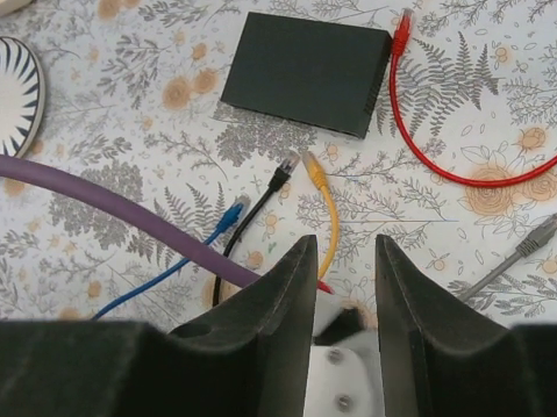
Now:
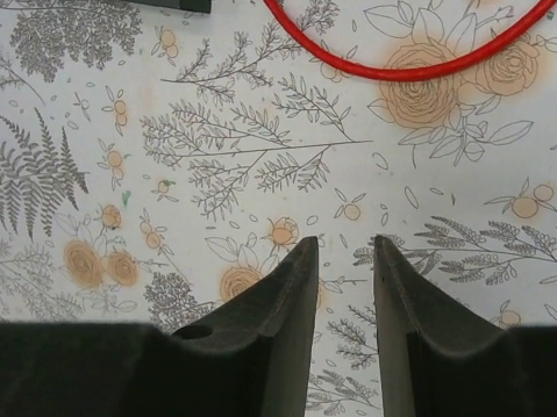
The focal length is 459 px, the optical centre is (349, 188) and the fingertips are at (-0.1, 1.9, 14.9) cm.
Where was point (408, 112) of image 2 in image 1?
[481, 205]
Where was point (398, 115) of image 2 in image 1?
[475, 207]
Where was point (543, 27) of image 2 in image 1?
out of view
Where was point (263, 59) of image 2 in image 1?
[394, 168]
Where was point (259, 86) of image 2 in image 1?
[389, 183]
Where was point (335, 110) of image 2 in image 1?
[436, 201]
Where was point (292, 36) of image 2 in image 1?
[416, 156]
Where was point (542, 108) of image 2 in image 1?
out of view
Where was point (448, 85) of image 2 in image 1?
[506, 192]
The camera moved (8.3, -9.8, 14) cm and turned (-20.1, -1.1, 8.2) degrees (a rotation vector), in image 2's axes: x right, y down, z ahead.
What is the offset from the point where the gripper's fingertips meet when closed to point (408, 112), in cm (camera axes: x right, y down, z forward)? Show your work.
Match in image 1: (481, 205)
Lens distortion: small
Without the rotation = (481, 205) rotated by (20.1, 1.1, -8.2) degrees = (488, 18)
Disparity in y = 18 − 112 = -94 px
Pixels from centre = 18 − 188 = -170 px
Depth = (focal length × move down − pixels from centre × move ahead) / disparity = (459 × (-9.8) − (-170) × 14) / (-94) = (-4498.2 − (-2380)) / (-94) = -2118.2 / (-94) = 22.5 cm
Right of the camera = (x − centre x) × depth / focal length = (408 − 349) × 22.5 / 459 = 2.9 cm
Down from the camera = (y − centre y) × depth / focal length = (112 − 188) × 22.5 / 459 = -3.7 cm
Offset = (right, down, depth) − fingertips = (2.9, -3.7, 22.5) − (-0.1, 1.9, 14.9) = (3.0, -5.6, 7.6) cm
Between the fingers? no
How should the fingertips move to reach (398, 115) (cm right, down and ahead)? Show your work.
Match in image 1: (475, 207)
Lens distortion: small
Without the rotation = (475, 207) rotated by (20.1, 1.1, -8.2) degrees = (481, 21)
Disparity in y = 21 − 115 = -94 px
Pixels from centre = 21 − 188 = -167 px
Depth = (focal length × move down − pixels from centre × move ahead) / disparity = (459 × (-9.8) − (-167) × 14) / (-94) = (-4498.2 − (-2338)) / (-94) = -2160.2 / (-94) = 23.0 cm
Right of the camera = (x − centre x) × depth / focal length = (398 − 349) × 23.0 / 459 = 2.5 cm
Down from the camera = (y − centre y) × depth / focal length = (115 − 188) × 23.0 / 459 = -3.7 cm
Offset = (right, down, depth) − fingertips = (2.5, -3.7, 23.0) − (-0.1, 1.9, 14.9) = (2.6, -5.6, 8.1) cm
Between the fingers? no
